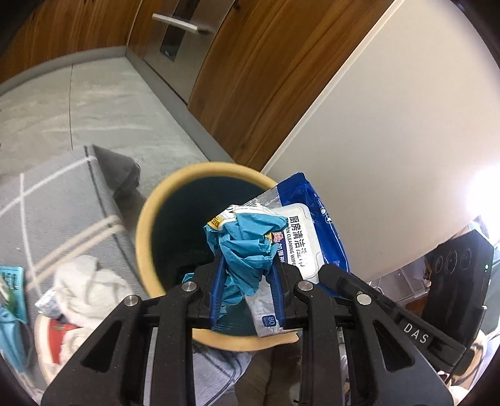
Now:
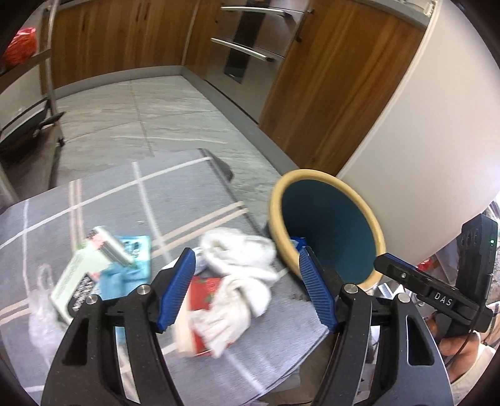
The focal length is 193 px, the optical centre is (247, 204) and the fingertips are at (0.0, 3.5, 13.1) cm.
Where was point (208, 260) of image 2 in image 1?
[59, 304]
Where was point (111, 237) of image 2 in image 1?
out of view
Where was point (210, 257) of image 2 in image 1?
[59, 301]
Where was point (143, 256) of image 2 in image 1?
[19, 290]
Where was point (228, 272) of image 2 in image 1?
[75, 323]
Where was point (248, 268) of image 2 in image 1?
[94, 320]
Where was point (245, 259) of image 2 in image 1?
[90, 308]
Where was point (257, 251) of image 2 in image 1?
[106, 298]
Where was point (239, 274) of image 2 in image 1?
[86, 327]
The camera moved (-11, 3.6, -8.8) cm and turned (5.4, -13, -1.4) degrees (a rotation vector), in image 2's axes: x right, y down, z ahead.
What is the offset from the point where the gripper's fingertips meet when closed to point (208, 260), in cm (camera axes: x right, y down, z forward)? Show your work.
Match in image 1: (59, 304)
Lens distortion: too large to triangulate
Depth ≈ 21.0 cm
Right of the camera ≈ -4.5 cm
Down from the camera ≈ 6.3 cm
From the fingertips = (right, down, depth) − fingertips = (-4.5, 6.3, 21.0) − (0.0, 3.5, 13.1) = (-4.5, 2.8, 7.9) cm
Between the fingers? no
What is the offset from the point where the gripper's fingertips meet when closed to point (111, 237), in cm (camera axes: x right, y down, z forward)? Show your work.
Match in image 1: out of view, so can't triangulate
Depth ≈ 18.9 cm
Right of the camera ≈ -16.5 cm
Down from the camera ≈ 3.9 cm
From the fingertips = (right, down, depth) − fingertips = (-16.5, 3.9, 18.9) − (0.0, 3.5, 13.1) = (-16.5, 0.4, 5.8) cm
Between the fingers? no
